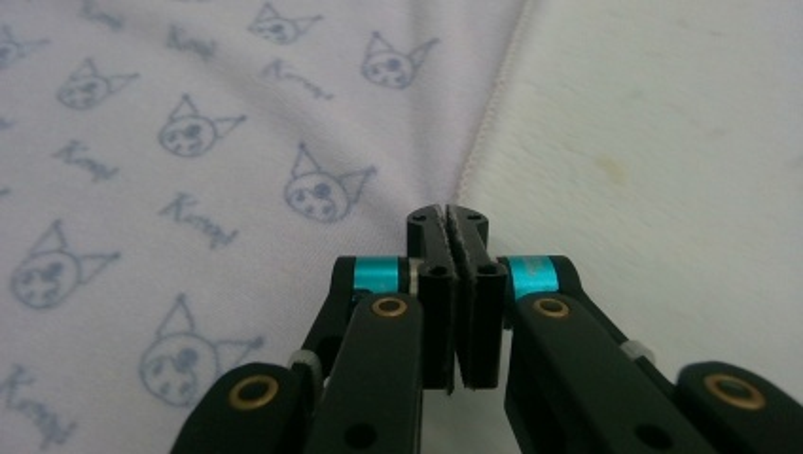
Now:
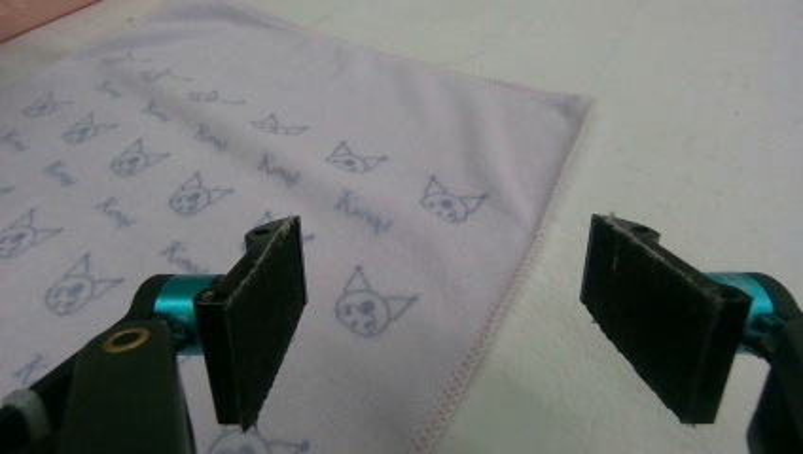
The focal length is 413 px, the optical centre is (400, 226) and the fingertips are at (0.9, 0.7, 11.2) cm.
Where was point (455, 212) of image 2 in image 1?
[403, 75]
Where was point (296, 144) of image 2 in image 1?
[210, 13]
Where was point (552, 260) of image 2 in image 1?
[523, 127]
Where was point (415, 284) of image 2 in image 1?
[369, 157]
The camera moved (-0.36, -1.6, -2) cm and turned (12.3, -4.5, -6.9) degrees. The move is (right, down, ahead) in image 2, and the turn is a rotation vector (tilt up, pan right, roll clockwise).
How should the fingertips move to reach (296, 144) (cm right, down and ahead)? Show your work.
In image 1: (210, 13)
Lens distortion: small
Corrected for the turn = (210, 13) rotated by (-12.3, 4.5, 6.9) degrees = (281, 103)
Parallax in y = 103 - 144 = -41 px
Pixels from centre = 103 - 226 = -123 px
Depth = (focal length * move down - pixels from centre * move ahead) / parallax = (413 * (-1.6) - (-123) * (-2)) / (-41) = (-660.8 - 246) / (-41) = -906.8 / (-41) = 22.1 cm
Right of the camera = (x - centre x) * depth / focal length = (296 - 400) * 22.1 / 413 = -5.6 cm
Down from the camera = (y - centre y) * depth / focal length = (144 - 226) * 22.1 / 413 = -4.4 cm
From the fingertips = (right, down, depth) - fingertips = (-5.6, -4.4, 22.1) - (0.9, 0.7, 11.2) = (-6.5, -5.1, 10.9) cm
Is that point where the fingertips would close? no
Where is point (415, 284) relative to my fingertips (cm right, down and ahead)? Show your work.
In image 1: (369, 157)
Lens distortion: small
Corrected for the turn = (369, 157) rotated by (-12.3, 4.5, 6.9) degrees = (405, 245)
Parallax in y = 245 - 284 = -39 px
Pixels from centre = 245 - 226 = 19 px
Depth = (focal length * move down - pixels from centre * move ahead) / parallax = (413 * (-1.6) - 19 * (-2)) / (-39) = (-660.8 - (-38)) / (-39) = -622.8 / (-39) = 16.0 cm
Right of the camera = (x - centre x) * depth / focal length = (415 - 400) * 16.0 / 413 = 0.6 cm
Down from the camera = (y - centre y) * depth / focal length = (284 - 226) * 16.0 / 413 = 2.2 cm
From the fingertips = (right, down, depth) - fingertips = (0.6, 2.2, 16.0) - (0.9, 0.7, 11.2) = (-0.3, 1.5, 4.8) cm
Is that point where the fingertips would close? no
